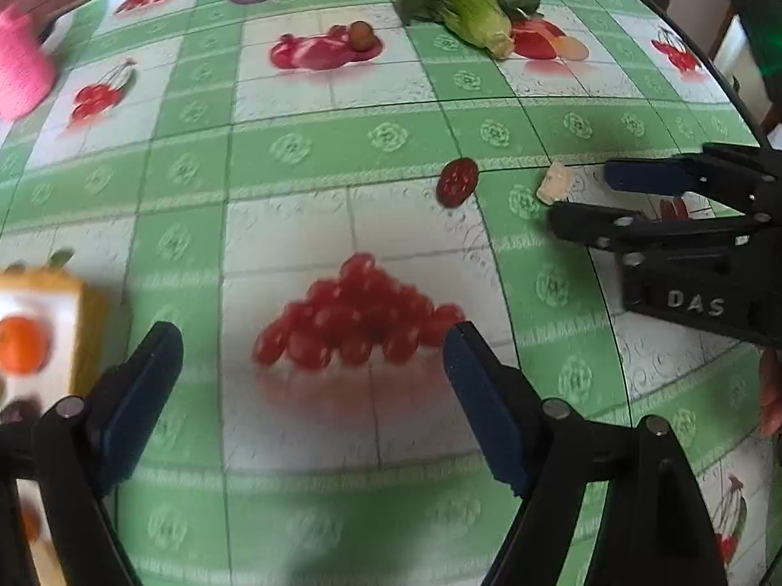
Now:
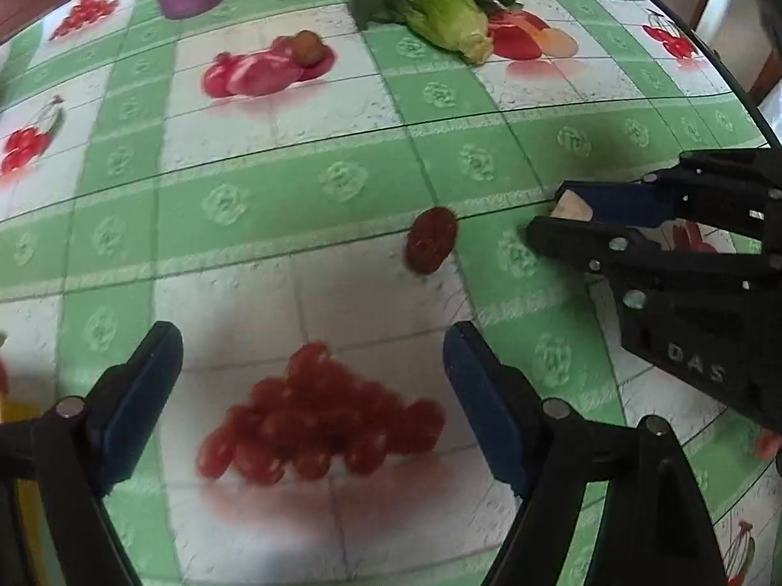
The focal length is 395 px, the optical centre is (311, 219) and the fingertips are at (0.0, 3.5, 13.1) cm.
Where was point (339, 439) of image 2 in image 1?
[379, 331]
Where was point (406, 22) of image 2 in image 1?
[443, 21]
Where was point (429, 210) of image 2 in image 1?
[456, 161]
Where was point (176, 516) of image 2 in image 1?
[227, 402]
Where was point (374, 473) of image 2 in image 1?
[407, 363]
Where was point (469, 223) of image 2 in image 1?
[487, 175]
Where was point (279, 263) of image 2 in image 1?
[336, 193]
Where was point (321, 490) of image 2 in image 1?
[361, 375]
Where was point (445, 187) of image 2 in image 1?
[469, 148]
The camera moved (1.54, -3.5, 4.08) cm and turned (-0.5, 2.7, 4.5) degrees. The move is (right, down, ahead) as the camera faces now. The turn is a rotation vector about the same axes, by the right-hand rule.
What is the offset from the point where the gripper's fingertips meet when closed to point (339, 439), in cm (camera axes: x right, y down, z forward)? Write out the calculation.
In image 1: (379, 331)
Lens distortion: too large to triangulate
Depth by eye ≈ 12.9 cm
Right of the camera ≈ 1.0 cm
Down from the camera ≈ 8.1 cm
Offset = (right, down, depth) - fingertips = (1.0, 8.1, 12.9) - (0.0, 3.5, 13.1) = (1.0, 4.6, -0.2) cm
Would closing now pinch that exact spot? no
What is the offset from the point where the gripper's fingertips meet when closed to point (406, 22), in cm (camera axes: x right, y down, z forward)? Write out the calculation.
In image 1: (443, 21)
Lens distortion: too large to triangulate
Depth by eye ≈ 23.9 cm
Right of the camera ≈ 6.5 cm
Down from the camera ≈ -13.5 cm
Offset = (right, down, depth) - fingertips = (6.5, -13.5, 23.9) - (0.0, 3.5, 13.1) = (6.5, -17.0, 10.8) cm
Would closing now pinch that exact spot? no
